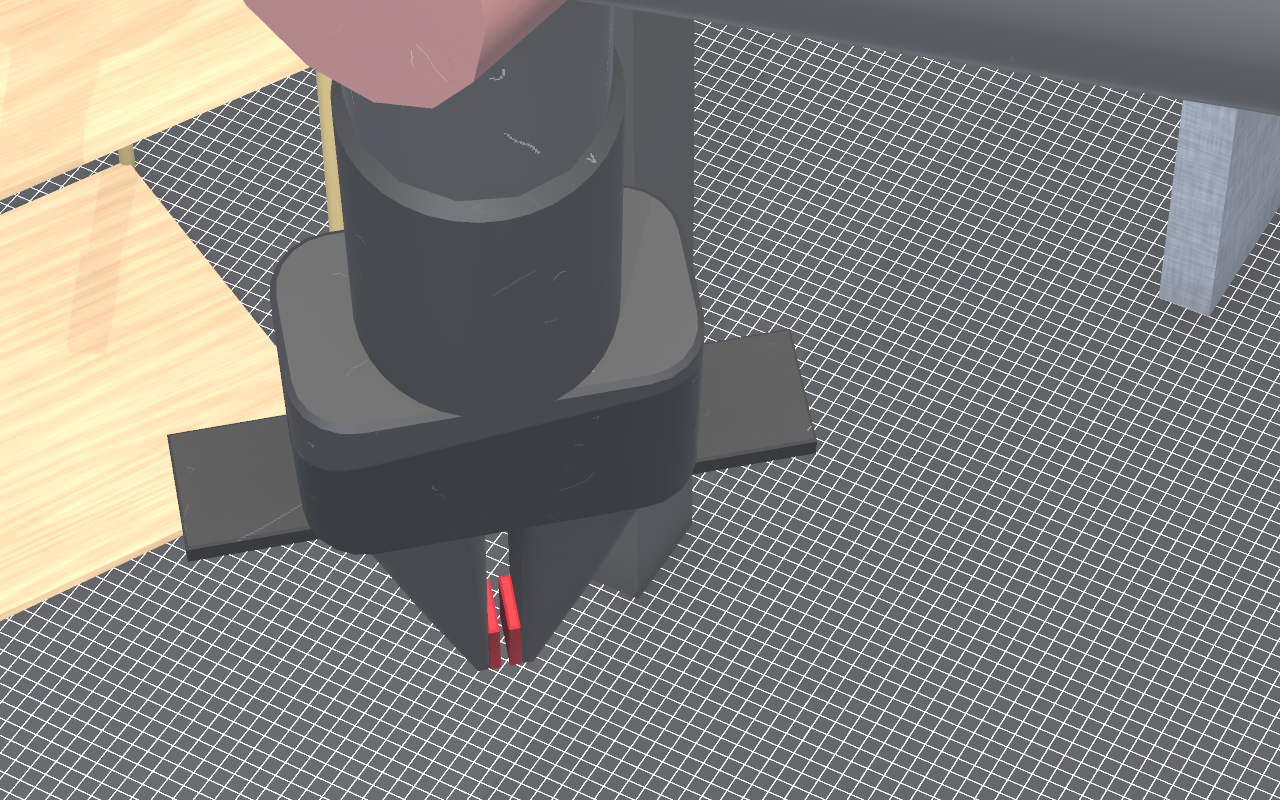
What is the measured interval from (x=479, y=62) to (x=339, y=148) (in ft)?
0.291

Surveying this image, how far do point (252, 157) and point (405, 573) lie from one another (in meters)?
1.789

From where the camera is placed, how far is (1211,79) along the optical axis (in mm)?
514

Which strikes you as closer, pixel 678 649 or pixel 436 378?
pixel 436 378

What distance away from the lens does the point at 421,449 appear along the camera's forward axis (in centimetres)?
71.5

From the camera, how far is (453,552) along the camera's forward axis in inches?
30.26

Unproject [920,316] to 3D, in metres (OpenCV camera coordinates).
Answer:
(0.164, -0.049, 2.453)

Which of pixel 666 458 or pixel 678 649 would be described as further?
pixel 678 649

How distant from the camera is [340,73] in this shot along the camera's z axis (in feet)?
1.923

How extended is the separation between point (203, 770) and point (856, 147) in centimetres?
59.5

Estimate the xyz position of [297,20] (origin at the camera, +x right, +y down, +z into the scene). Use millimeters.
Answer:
(-48, -53, 585)

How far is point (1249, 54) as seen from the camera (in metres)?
0.506

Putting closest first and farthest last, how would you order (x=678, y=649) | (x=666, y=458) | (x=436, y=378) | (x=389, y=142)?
(x=389, y=142) → (x=436, y=378) → (x=666, y=458) → (x=678, y=649)

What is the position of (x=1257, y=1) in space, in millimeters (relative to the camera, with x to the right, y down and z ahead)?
(74, -48, 501)

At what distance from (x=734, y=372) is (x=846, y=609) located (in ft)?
5.065

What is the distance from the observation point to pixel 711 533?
2342 millimetres

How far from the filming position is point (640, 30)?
2.000 meters

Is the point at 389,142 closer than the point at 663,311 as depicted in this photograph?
Yes

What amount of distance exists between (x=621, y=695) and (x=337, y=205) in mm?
305

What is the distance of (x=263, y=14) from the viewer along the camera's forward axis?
589mm

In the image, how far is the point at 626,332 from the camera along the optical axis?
0.712 metres

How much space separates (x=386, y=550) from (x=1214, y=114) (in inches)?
64.40

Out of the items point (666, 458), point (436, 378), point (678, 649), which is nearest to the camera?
point (436, 378)
